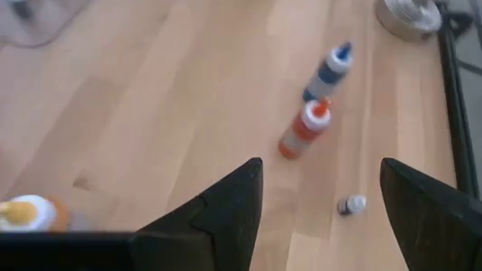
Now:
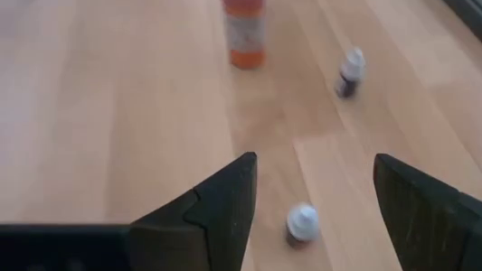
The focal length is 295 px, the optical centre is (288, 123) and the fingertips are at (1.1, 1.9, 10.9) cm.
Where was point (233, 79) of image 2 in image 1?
[273, 161]
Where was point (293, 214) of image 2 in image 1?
out of view
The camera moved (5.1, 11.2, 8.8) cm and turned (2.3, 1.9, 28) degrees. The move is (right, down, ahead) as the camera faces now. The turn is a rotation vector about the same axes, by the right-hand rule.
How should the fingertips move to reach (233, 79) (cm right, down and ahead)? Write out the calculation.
In image 1: (273, 161)
Lens distortion: small
With the camera's turn undone = (273, 161) rotated by (-2.3, -1.9, -28) degrees = (286, 178)
Disparity in y = 178 - 79 = 99 px
Pixels from centre = 178 - 123 = 55 px
Depth = (focal length * move down - pixels from centre * move ahead) / disparity = (295 * 11.2 - 55 * 8.8) / 99 = (3304 - 484) / 99 = 2820 / 99 = 28.5 cm
Right of the camera = (x - centre x) * depth / focal length = (233 - 288) * 28.5 / 295 = -5.3 cm
Down from the camera = (y - centre y) * depth / focal length = (79 - 123) * 28.5 / 295 = -4.3 cm
Offset = (right, down, depth) - fingertips = (-5.3, -4.3, 28.5) - (1.1, 1.9, 10.9) = (-6.4, -6.2, 17.6) cm
If I closed now, would that point be between the fingertips? no
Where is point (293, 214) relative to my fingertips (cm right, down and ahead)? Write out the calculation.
In image 1: out of view, so can't triangulate
Estimated depth ≈ 16.9 cm
Right of the camera = (x - centre x) * depth / focal length = (293 - 288) * 16.9 / 295 = 0.3 cm
Down from the camera = (y - centre y) * depth / focal length = (214 - 123) * 16.9 / 295 = 5.2 cm
Offset = (right, down, depth) - fingertips = (0.3, 5.2, 16.9) - (1.1, 1.9, 10.9) = (-0.8, 3.3, 6.0) cm
If I closed now, would that point be between the fingertips? no
